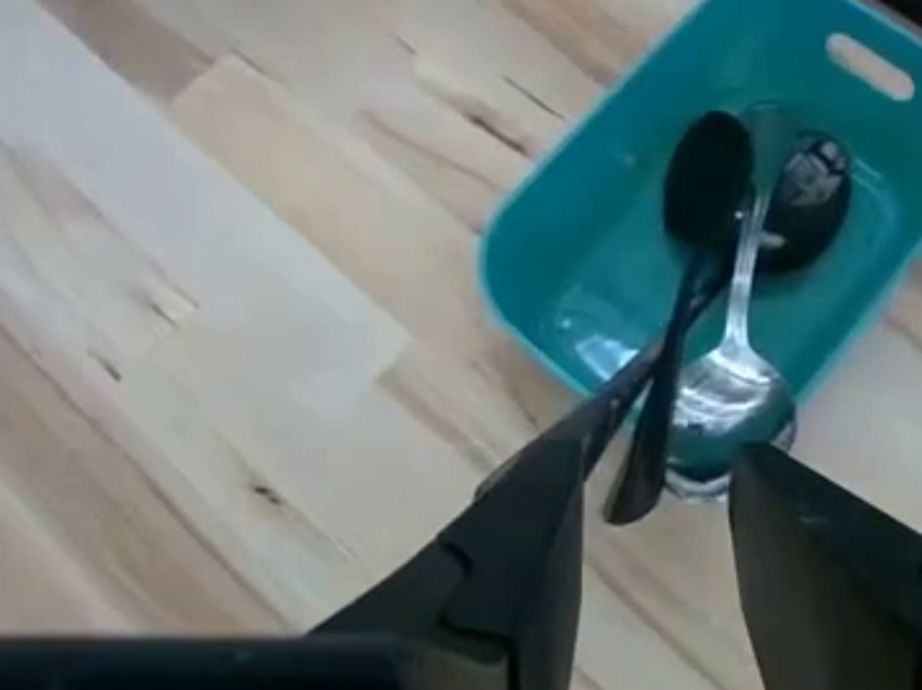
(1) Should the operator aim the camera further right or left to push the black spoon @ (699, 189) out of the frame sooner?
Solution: left
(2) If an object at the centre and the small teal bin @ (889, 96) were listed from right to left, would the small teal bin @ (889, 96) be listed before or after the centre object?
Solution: before
